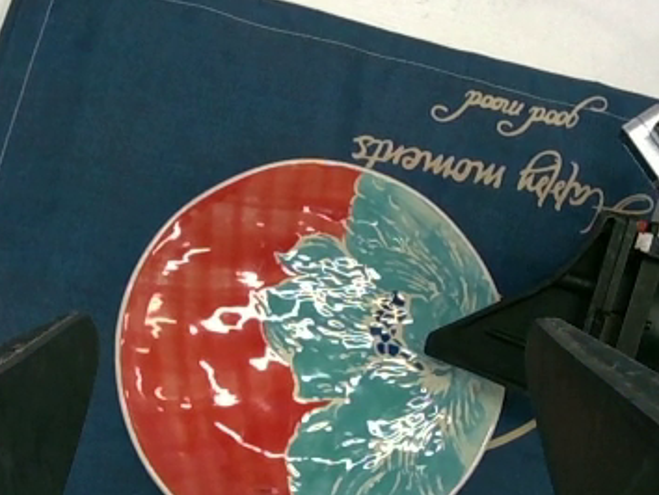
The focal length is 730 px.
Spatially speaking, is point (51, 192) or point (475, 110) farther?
point (475, 110)

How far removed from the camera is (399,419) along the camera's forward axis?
410 mm

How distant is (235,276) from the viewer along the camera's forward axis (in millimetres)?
415

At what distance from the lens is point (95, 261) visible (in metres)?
0.418

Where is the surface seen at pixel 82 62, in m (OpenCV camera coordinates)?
(-0.149, -0.112, 0.438)

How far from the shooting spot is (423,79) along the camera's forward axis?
46.0 centimetres

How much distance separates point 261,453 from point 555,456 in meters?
0.290

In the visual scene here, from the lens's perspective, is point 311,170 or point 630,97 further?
point 630,97

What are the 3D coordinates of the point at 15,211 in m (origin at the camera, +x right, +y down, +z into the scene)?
(-0.180, -0.021, 0.419)

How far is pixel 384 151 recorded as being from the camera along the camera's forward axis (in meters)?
0.448

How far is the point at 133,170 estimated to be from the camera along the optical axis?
0.430 m

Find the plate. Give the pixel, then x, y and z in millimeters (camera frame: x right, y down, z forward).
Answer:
[254, 347], at (-42, 56, 411)

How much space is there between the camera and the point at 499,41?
472mm

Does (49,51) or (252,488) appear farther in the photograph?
(49,51)

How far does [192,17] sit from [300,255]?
0.165 m

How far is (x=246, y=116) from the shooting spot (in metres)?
0.443

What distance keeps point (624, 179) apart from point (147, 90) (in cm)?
30.3

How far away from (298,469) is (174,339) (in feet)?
0.324
